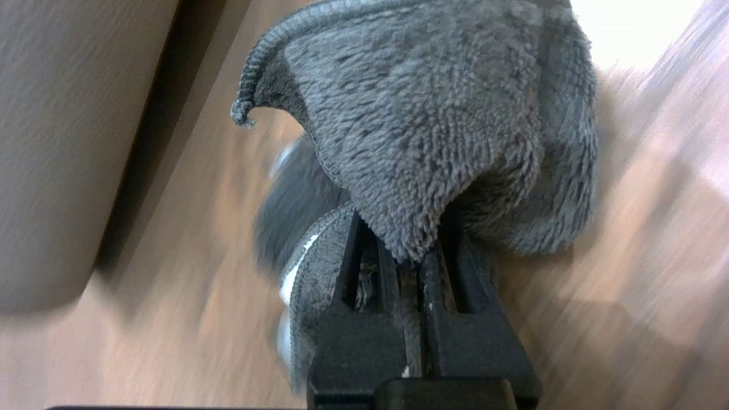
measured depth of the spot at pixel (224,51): 210mm
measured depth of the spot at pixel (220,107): 221mm
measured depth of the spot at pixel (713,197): 111mm
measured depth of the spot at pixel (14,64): 160mm
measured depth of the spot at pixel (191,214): 255mm
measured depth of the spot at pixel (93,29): 172mm
